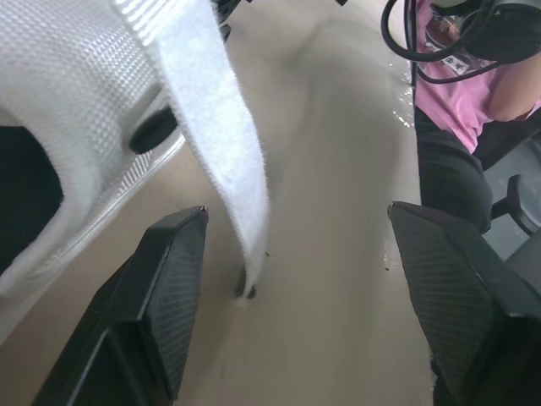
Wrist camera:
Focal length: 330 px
### Nearer to camera: the spot at pixel [269, 104], or the strap at [221, 144]?
Options: the spot at pixel [269, 104] | the strap at [221, 144]
the strap at [221, 144]

### How much greater is the camera distance to the spot at pixel [295, 100] than to the spot at pixel [341, 335]?
Options: 18.0 centimeters | 8.7 centimeters
8.7 centimeters

### Give the 3D distance separating the spot at pixel [401, 227] and the strap at [221, 144].
Options: 5.6 centimeters | 4.0 centimeters | 7.9 centimeters | 2.8 centimeters
5.6 centimeters

### Estimate the distance between the camera and the spot at pixel [455, 287].
Options: 6.7 centimeters | 24.1 centimeters | 12.7 centimeters
6.7 centimeters

### I need to know: is the spot at pixel [476, 282] nearer the camera than the spot at pixel [401, 227] is?
Options: Yes | No
Yes

### What's the range from the camera to the spot at pixel [423, 212]?
Options: 8.5 centimeters | 18.0 centimeters
8.5 centimeters

